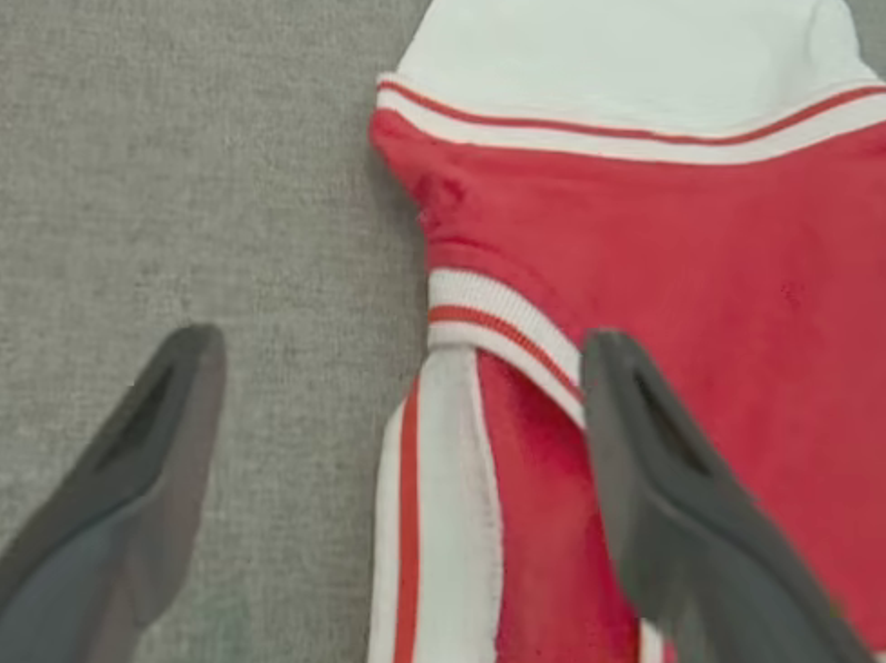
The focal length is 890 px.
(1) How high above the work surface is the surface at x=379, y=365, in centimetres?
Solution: 0.0 cm
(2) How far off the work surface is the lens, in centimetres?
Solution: 16.4 cm
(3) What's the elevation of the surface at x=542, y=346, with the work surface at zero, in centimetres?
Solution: 2.3 cm
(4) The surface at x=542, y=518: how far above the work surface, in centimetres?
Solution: 1.6 cm
